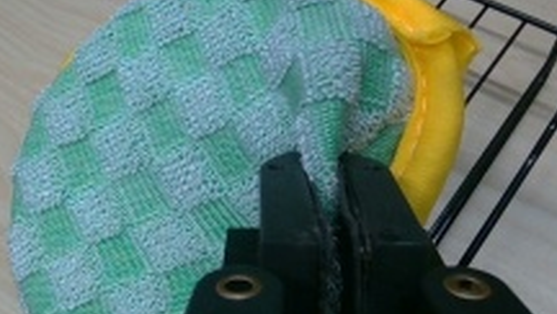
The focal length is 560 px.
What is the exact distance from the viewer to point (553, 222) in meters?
0.231

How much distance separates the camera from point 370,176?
0.311 feet

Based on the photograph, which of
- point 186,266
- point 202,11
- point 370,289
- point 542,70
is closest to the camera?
point 370,289

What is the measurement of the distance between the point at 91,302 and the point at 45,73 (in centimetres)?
22.0

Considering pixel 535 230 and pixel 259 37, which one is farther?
pixel 535 230

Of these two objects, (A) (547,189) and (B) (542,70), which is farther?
(B) (542,70)

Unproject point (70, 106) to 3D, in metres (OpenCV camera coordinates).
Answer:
(-0.056, -0.013, 0.150)

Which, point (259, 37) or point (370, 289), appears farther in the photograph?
point (259, 37)

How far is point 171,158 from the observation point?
0.127 metres

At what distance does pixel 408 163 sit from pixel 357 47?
29 mm

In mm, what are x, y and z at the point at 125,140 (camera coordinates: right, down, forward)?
(-37, -4, 137)

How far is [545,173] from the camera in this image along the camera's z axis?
242 millimetres

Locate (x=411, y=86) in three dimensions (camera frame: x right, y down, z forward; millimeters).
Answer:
(31, -16, 130)

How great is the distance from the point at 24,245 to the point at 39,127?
33 millimetres

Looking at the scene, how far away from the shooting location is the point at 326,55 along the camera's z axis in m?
0.109

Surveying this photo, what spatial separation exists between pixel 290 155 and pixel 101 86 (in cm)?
6.4

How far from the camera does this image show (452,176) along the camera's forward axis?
0.248m

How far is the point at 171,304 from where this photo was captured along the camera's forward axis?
0.115 m

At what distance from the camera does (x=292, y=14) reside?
4.77 inches

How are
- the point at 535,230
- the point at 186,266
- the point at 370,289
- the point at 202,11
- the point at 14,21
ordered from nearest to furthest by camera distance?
the point at 370,289 → the point at 186,266 → the point at 202,11 → the point at 535,230 → the point at 14,21

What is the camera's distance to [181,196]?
0.403 ft

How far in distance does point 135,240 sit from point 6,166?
190 millimetres
